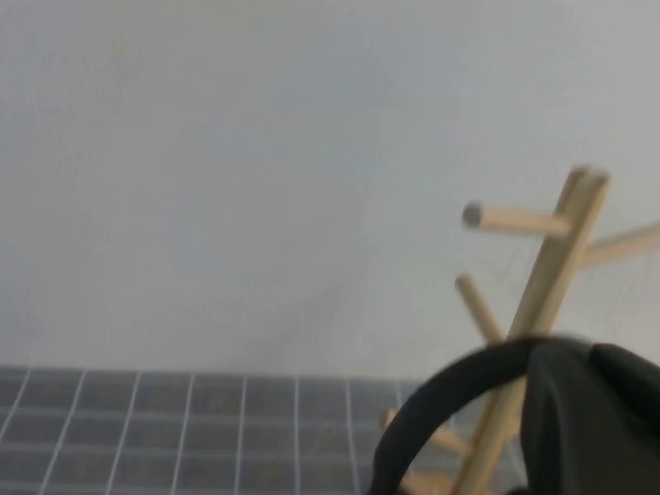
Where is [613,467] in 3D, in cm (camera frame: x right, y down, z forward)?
(3.2, 2.5, 7.4)

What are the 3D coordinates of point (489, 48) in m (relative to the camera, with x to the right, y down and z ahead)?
(0.112, -0.139, 0.459)

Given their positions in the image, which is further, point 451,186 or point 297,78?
point 451,186

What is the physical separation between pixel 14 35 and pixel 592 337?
1.761 feet

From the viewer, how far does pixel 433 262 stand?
1.820ft

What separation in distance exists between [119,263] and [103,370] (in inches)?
4.74

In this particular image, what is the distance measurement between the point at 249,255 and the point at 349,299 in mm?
98

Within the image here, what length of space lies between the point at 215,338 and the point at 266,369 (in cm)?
6.1

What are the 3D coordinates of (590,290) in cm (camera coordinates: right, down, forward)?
(23.0, 3.8, 57.9)

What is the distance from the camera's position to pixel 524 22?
45.1cm

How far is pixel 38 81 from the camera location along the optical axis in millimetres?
458

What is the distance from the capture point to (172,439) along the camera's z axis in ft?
1.766

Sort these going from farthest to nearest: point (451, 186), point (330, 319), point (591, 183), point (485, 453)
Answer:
point (330, 319)
point (451, 186)
point (485, 453)
point (591, 183)

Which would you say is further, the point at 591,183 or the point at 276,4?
the point at 276,4

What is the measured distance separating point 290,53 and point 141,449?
1.087ft

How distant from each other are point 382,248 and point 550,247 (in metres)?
0.222

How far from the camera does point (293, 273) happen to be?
1.820 feet

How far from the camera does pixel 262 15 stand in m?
0.441

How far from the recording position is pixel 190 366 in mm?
608

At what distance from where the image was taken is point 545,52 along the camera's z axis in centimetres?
46.3

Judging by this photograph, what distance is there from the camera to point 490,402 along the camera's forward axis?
392 mm

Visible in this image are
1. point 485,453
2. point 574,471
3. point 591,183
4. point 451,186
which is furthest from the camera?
point 451,186

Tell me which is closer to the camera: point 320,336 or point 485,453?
point 485,453
